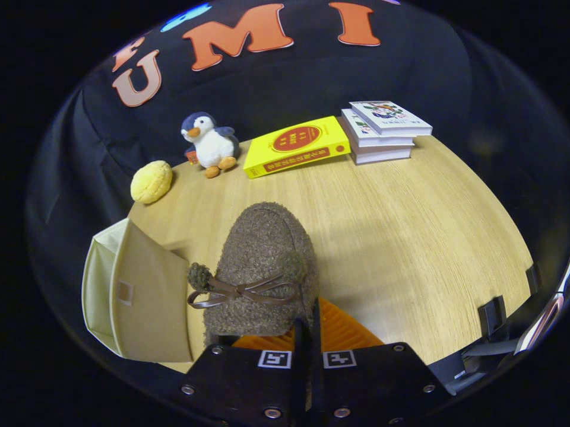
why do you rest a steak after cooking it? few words So it keeps its juices
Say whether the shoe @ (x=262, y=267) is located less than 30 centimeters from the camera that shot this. Yes.
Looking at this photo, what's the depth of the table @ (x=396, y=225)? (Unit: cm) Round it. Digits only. 31
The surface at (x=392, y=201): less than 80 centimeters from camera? Yes.
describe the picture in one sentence A gripper is at a fuzzy brown shoe with a bow on a wooden table, with a beige fabric bin, a yellow ball-like object, a plush penguin and some books around it, and a dark cloth backdrop with big letters behind.
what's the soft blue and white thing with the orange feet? It's a plush penguin toy.
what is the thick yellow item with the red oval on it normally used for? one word Reading
